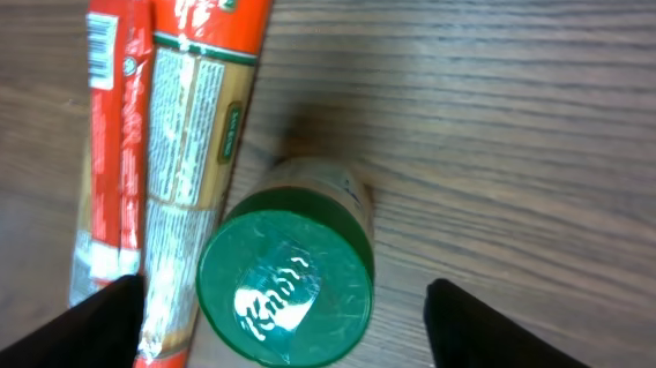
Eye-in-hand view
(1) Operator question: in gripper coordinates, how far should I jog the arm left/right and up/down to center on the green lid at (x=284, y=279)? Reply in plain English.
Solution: In the gripper frame, pointing the fingers straight at the green lid at (x=284, y=279) calls for a shift of 0.001m to the left and 0.022m down.
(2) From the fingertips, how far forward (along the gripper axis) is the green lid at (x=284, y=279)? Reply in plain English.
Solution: Along the tool axis, the green lid at (x=284, y=279) sits beyond the tool tip by 0.030m.
